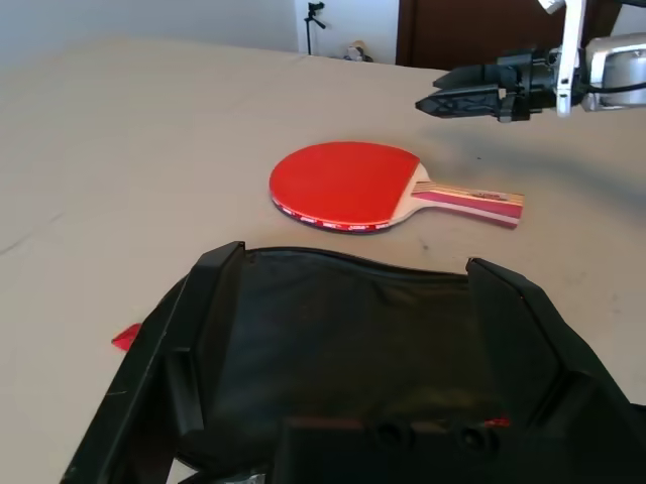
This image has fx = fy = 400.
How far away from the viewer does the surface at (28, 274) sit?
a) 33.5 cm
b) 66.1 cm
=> a)
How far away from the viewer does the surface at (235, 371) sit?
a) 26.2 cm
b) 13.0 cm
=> a)
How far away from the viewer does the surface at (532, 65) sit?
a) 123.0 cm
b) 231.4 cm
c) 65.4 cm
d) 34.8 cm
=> d)
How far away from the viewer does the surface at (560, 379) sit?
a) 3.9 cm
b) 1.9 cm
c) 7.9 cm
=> c)
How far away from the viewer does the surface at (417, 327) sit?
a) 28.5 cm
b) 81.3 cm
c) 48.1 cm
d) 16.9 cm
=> a)
